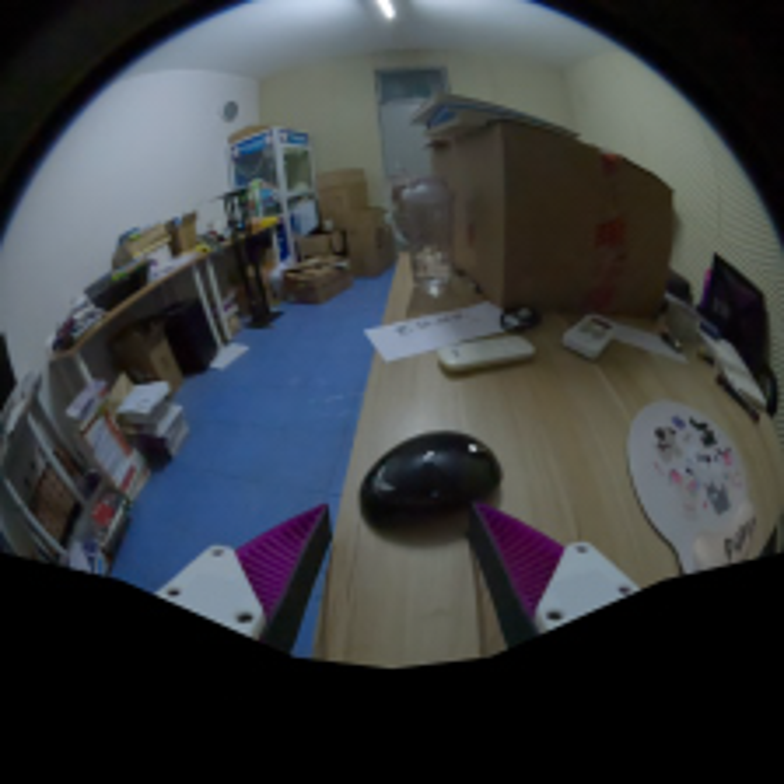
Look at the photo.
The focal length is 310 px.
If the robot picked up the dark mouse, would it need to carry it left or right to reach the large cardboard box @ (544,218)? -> Right
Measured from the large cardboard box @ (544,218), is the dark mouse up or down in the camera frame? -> Down
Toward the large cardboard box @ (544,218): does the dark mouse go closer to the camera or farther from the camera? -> Farther
